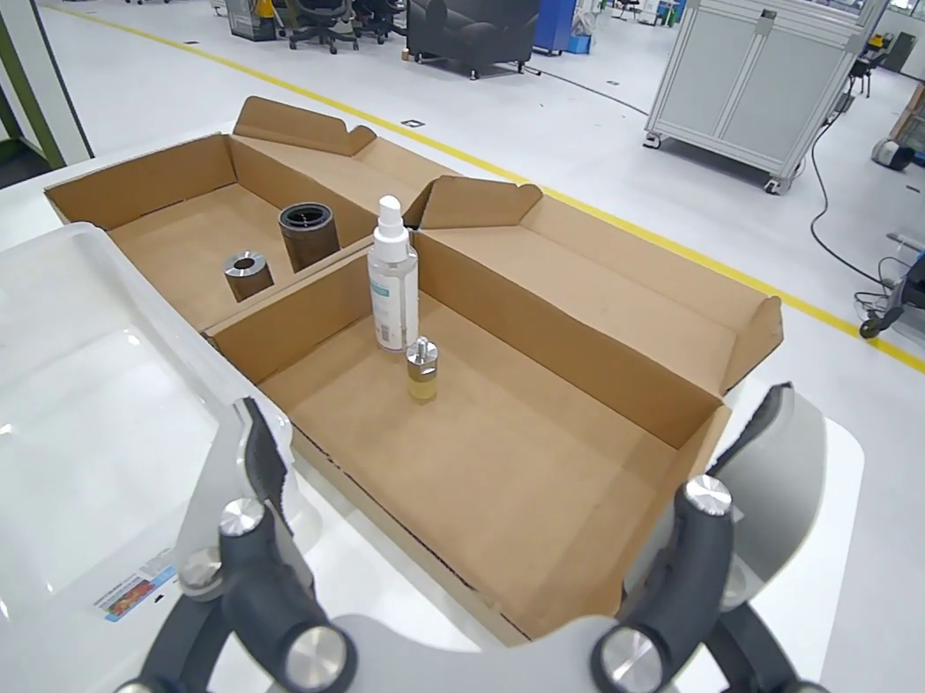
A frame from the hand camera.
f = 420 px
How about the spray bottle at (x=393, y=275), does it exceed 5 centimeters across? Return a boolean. false
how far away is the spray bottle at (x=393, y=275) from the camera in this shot approximately 33.3 centimeters
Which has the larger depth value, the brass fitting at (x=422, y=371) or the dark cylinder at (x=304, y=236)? the dark cylinder
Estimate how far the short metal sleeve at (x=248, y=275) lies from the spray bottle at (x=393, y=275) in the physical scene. approximately 14.5 centimeters
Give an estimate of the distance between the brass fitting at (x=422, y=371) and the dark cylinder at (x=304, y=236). approximately 18.6 centimeters
